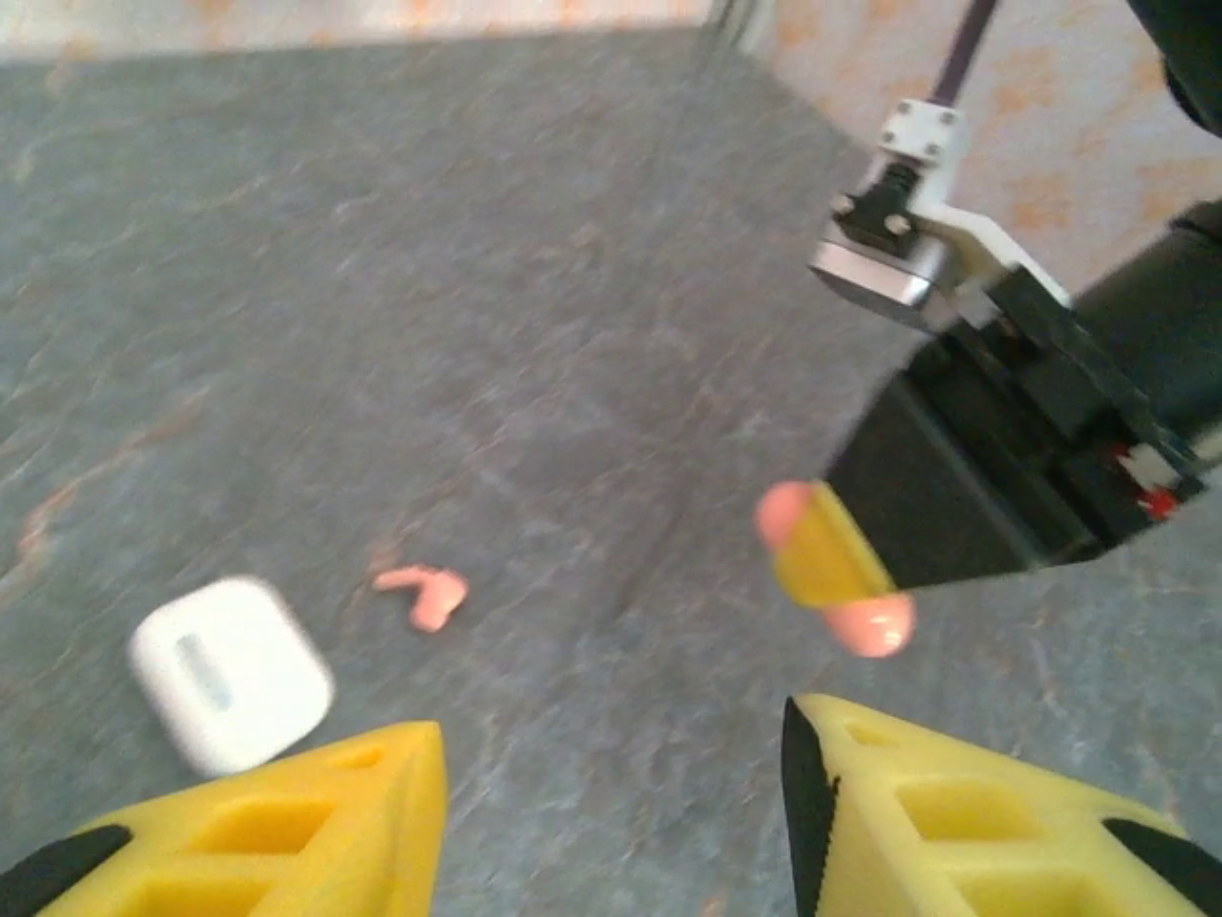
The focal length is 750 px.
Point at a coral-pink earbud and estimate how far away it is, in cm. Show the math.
Pixel: (424, 595)
Opposite edges: (406, 568), (451, 614)
Apparent size = sqrt((451 - 406)^2 + (614 - 568)^2) = 64 px
Physical size ≈ 2.4 cm
Depth = focal length * physical size / apparent size = 750 * 2.4 / 64 = 28.1 cm
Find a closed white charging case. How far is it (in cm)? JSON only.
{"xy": [230, 673], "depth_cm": 22.5}
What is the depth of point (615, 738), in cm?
27.4
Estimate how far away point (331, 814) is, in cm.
6.7
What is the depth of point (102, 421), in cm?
28.3
